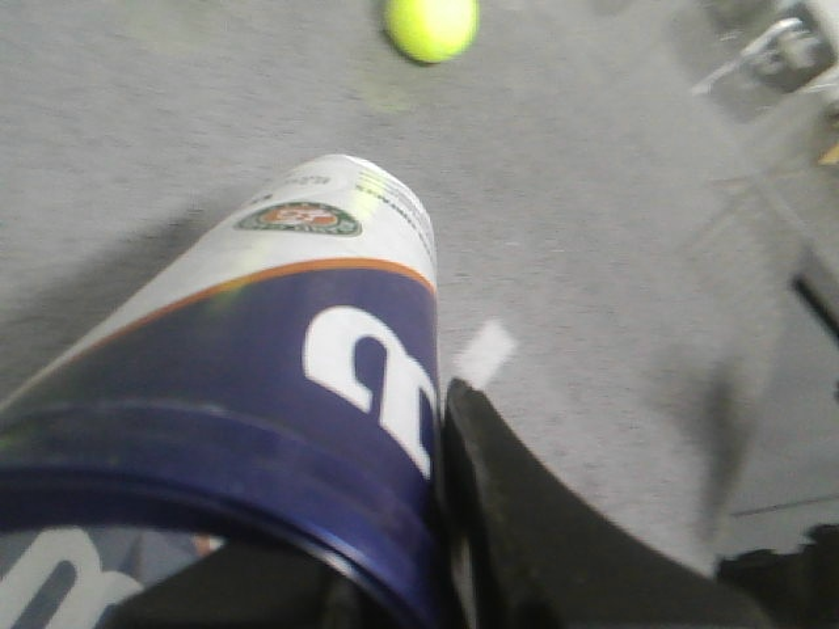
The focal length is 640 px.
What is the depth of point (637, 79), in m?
0.75
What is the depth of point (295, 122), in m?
0.42
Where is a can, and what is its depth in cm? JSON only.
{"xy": [254, 393], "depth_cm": 8.3}
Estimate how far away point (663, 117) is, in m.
0.75
